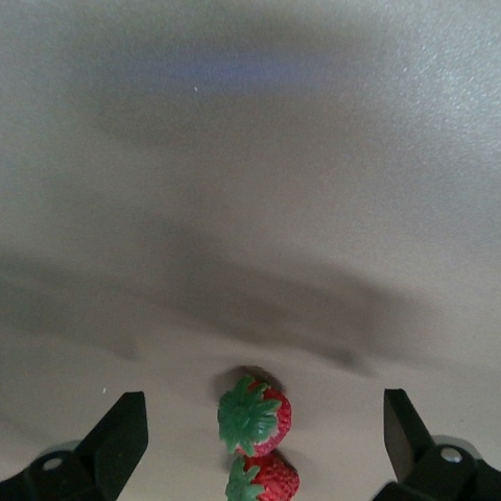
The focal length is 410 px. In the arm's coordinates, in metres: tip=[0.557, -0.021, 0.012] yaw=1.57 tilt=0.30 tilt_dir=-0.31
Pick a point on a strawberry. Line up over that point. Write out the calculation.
Strawberry: at (254, 411)
Spot straight below the gripper: (271, 369)
Error right in the image ~ -0.006 m
Error up in the image ~ -0.009 m
Image right, in the arm's axes = (cos(yaw), sin(yaw)) = (cos(1.57), sin(1.57)) = (0.001, 1.000)
Image up, in the arm's axes = (-sin(yaw), cos(yaw)) = (-1.000, 0.001)
Move = error right * image right + error up * image up = -0.006 * (0.001, 1.000) + (-0.009) * (-1.000, 0.001) = (0.009, -0.006) m
New position = tip + move = (0.557, -0.021) + (0.009, -0.006) = (0.566, -0.027) m
Length of the move = sqrt(0.009**2 + (-0.006)**2) = 0.011 m
Lined up before the move (within 0.02 m)? 0.011 < 0.02, so yes
